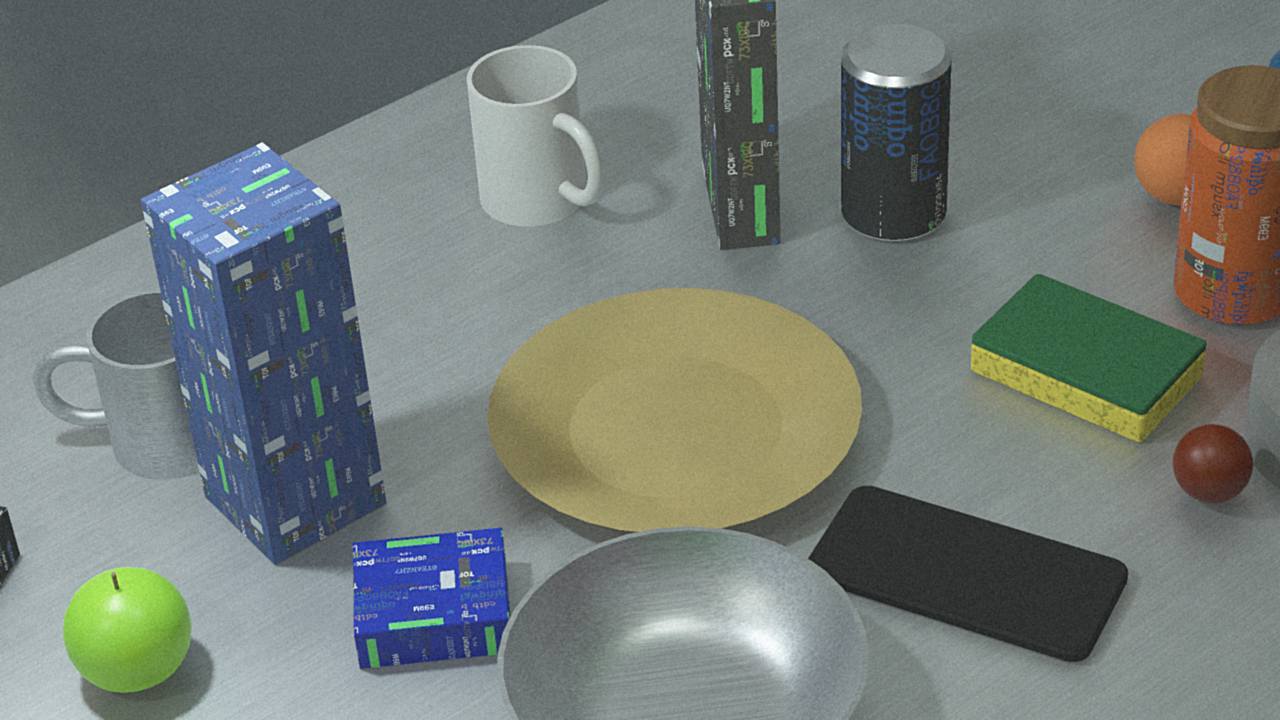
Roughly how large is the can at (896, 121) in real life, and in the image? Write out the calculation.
True size ≈ 13.3 cm
Opposite edges: (896, 24), (896, 241)
Size in the image = 241 − 24 = 217 px
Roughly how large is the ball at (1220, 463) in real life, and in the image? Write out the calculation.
True size ≈ 4.2 cm
Opposite edges: (1172, 463), (1252, 463)
Size in the image = 1252 − 1172 = 80 px
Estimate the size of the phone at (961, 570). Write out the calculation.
True size ≈ 15.8 cm
Opposite edges: (826, 530), (1109, 615)
Size in the image = √((1109 − 826)² + (615 − 530)²) = 295 px
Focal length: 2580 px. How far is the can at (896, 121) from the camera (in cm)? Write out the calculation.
Depth = focal length × true size ÷ size in the image = 2580 × 13.3 ÷ 217 = 158.1 cm
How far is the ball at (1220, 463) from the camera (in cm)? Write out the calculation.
Depth = focal length × true size ÷ size in the image = 2580 × 4.2 ÷ 80 = 135.4 cm
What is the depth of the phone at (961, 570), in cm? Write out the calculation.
Depth = focal length × true size ÷ size in the image = 2580 × 15.8 ÷ 295 = 138.2 cm
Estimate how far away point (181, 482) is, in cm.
146.1
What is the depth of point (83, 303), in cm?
159.3
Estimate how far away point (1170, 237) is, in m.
1.59
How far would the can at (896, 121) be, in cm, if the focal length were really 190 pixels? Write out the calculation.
Depth = focal length × true size ÷ size in the image = 190 × 13.3 ÷ 217 = 11.6 cm
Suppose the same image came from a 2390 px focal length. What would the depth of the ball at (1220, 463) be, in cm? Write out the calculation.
Depth = focal length × true size ÷ size in the image = 2390 × 4.2 ÷ 80 = 125.5 cm
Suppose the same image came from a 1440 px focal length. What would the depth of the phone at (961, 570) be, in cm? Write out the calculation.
Depth = focal length × true size ÷ size in the image = 1440 × 15.8 ÷ 295 = 77.1 cm
